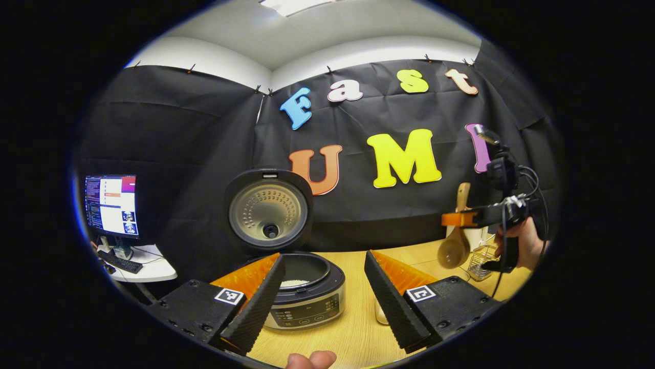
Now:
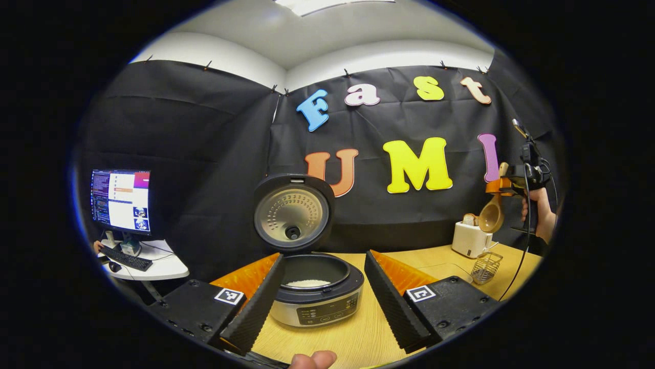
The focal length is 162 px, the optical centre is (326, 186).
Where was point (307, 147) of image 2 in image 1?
[291, 146]
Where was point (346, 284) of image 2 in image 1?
[325, 284]
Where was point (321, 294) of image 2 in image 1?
[295, 295]
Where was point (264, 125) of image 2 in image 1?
[248, 126]
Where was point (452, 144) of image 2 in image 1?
[438, 135]
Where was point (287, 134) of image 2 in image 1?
[271, 133]
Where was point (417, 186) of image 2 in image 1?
[405, 180]
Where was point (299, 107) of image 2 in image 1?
[282, 106]
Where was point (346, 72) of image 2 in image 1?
[329, 69]
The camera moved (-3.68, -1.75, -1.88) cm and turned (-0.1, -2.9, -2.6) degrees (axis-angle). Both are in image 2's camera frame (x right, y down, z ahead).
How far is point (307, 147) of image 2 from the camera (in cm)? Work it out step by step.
Match in image 1: (291, 146)
Lens distortion: too large to triangulate
Depth by eye ≈ 97.3 cm
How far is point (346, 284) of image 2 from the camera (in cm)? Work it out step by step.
Match in image 1: (325, 284)
Lens distortion: too large to triangulate
Depth by eye ≈ 24.4 cm
